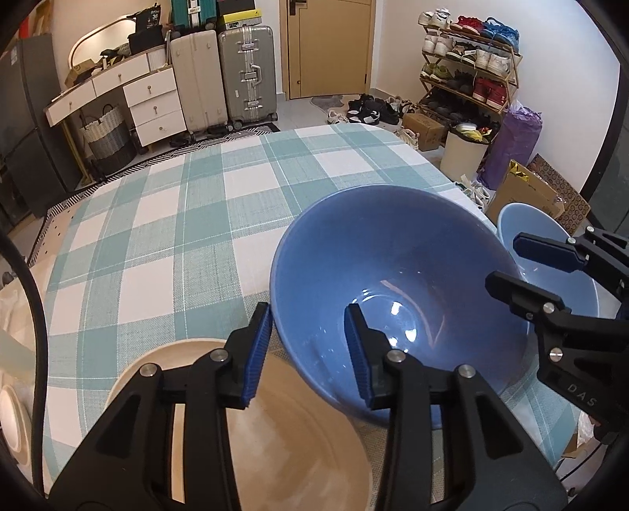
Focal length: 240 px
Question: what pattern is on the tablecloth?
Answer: teal and white checks

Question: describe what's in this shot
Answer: Black gripper jaws are around a tilted blue bowl above a cloth-covered table with a plate, and suitcases, a white desk and a shoe rack are in the room behind.

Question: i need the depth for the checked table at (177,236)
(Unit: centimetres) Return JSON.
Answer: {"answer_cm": 29.3}

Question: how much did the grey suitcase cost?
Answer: can't tell from a photo

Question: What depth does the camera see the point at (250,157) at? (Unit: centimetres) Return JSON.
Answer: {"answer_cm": 42.1}

